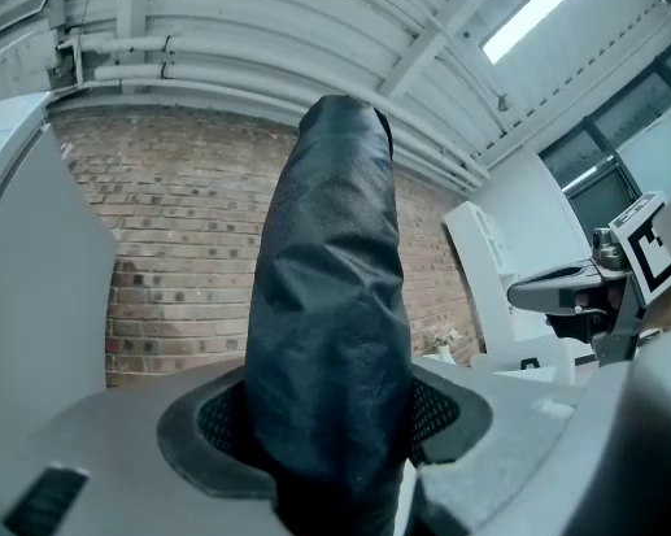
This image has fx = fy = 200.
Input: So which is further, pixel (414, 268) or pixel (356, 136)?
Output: That's pixel (414, 268).
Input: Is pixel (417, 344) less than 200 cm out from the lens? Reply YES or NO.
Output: YES
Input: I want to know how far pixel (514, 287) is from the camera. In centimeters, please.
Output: I'd say 155.6 cm.
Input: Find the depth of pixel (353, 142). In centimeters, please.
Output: Roughly 9.2 cm.
